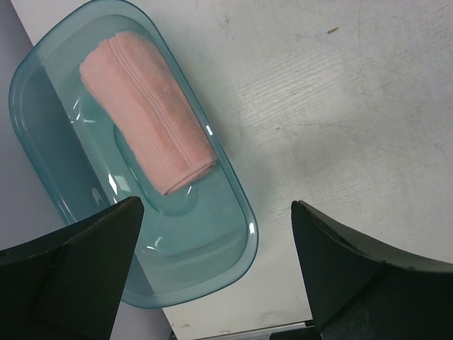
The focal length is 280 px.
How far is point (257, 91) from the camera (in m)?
0.346
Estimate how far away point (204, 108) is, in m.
0.370
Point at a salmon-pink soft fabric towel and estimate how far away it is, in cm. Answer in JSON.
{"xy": [126, 74], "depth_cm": 30.8}
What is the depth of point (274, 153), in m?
0.356
